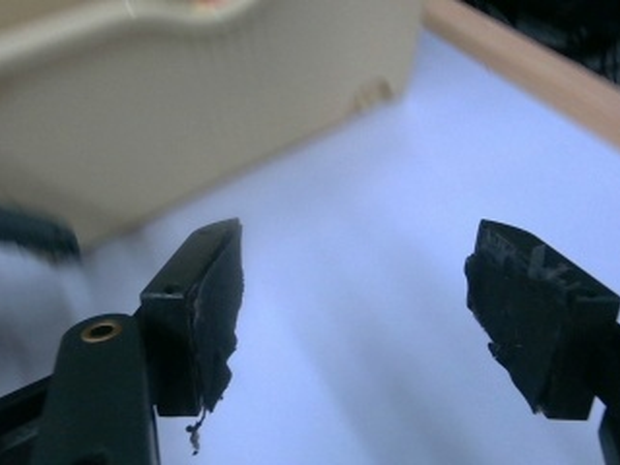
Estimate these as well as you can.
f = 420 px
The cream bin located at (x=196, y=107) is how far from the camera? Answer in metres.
0.271
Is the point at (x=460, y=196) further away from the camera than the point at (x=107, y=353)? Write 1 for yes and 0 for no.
1
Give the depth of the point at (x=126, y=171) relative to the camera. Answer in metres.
0.279
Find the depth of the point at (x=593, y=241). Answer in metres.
0.285
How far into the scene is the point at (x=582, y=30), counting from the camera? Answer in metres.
1.519
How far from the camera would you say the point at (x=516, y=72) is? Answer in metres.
0.398
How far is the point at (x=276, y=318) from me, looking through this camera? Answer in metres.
0.270
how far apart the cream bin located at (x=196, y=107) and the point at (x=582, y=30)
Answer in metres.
1.773
